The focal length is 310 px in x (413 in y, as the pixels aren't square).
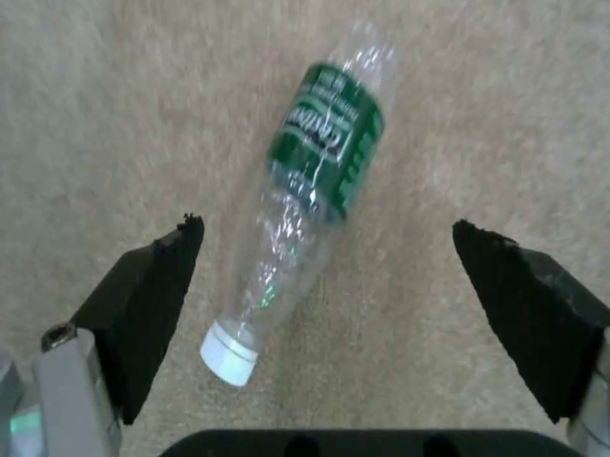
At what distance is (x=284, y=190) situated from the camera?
0.161 m

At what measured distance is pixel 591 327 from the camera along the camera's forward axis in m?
0.068

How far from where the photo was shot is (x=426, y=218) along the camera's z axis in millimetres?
218

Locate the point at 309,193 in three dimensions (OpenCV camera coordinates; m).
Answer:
(0.002, -0.013, 0.158)

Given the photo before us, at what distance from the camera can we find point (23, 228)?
190 millimetres

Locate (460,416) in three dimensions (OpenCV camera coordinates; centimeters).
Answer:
(9.7, 8.9, 19.2)

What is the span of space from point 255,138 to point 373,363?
5.45 inches

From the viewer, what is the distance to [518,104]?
247mm

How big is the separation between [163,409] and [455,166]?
0.756ft

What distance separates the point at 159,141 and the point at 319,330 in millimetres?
144

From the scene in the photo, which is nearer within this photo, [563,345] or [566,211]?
[563,345]

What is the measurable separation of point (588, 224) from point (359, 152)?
0.648 feet

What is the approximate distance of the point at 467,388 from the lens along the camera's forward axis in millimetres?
196

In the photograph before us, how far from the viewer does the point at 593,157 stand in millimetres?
243

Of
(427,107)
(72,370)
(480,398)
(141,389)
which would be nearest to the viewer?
(72,370)

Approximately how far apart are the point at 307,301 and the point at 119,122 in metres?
0.158

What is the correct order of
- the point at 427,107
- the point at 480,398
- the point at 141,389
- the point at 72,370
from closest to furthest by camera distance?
1. the point at 72,370
2. the point at 141,389
3. the point at 480,398
4. the point at 427,107

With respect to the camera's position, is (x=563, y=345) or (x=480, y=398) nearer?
(x=563, y=345)

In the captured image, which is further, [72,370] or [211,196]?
[211,196]

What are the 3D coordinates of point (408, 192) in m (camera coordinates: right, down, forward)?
(0.074, -0.019, 0.221)

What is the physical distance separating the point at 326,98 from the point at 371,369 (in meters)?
0.125

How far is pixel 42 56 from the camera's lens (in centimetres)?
21.5

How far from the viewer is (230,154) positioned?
0.214 meters
